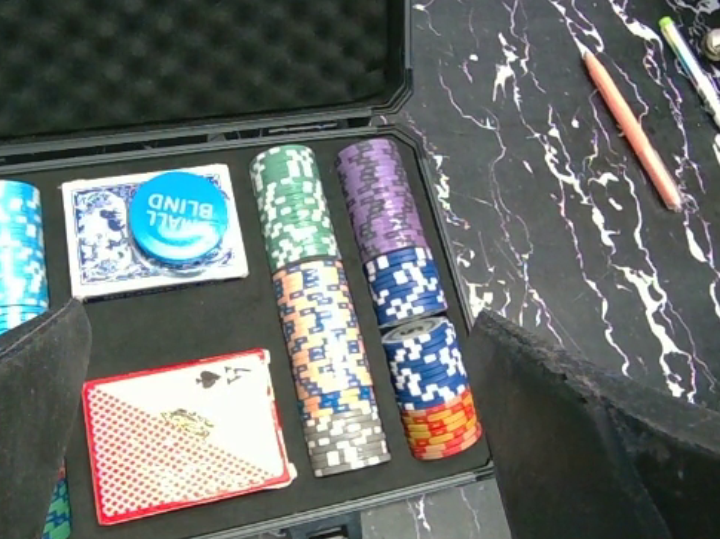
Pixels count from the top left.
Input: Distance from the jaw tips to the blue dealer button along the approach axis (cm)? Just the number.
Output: 13.8
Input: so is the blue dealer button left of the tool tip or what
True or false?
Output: True
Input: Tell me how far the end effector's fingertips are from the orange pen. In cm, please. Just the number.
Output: 44.2
